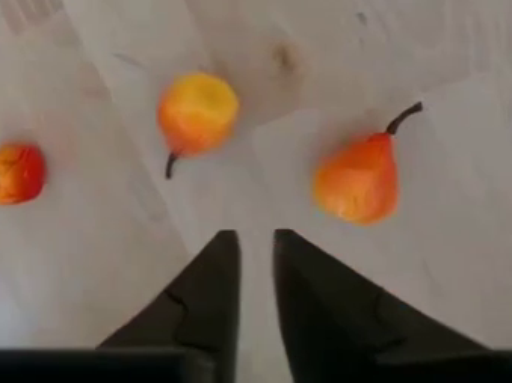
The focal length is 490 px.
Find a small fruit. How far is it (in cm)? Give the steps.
Position in the image: (8, 172)
Edges: (7, 144), (7, 204)
Apparent size = 204 - 144 = 60 px
Actual size ≈ 2.6 cm
Depth = focal length × actual size / apparent size = 490 × 2.6 / 60 = 21.2 cm
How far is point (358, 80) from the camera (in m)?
0.19
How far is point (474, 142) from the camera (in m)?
0.19
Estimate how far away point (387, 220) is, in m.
0.20
